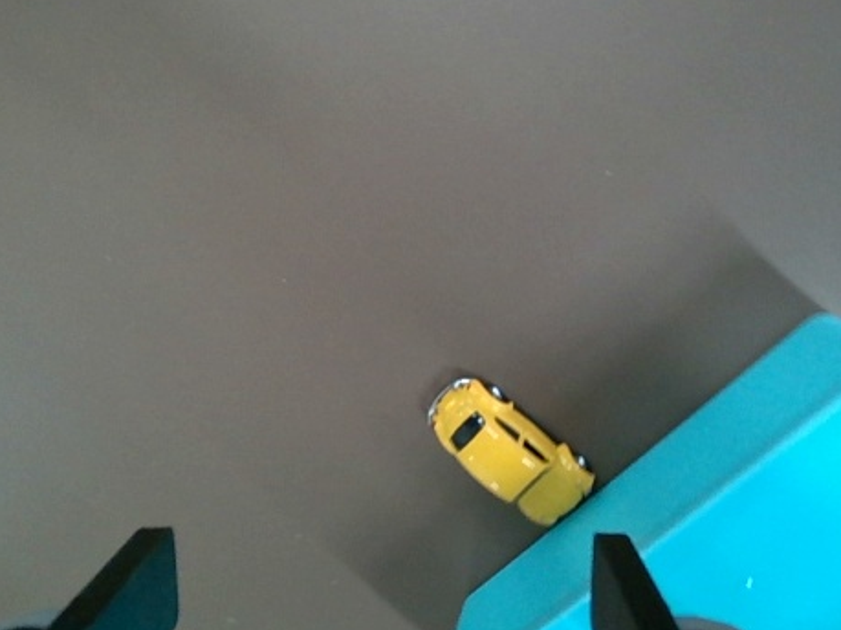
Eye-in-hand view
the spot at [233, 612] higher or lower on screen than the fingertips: lower
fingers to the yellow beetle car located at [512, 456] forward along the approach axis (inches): 9.5
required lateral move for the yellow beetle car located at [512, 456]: right
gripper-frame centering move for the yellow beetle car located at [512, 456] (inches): right 2.2 / down 2.6
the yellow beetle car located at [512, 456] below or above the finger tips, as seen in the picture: above
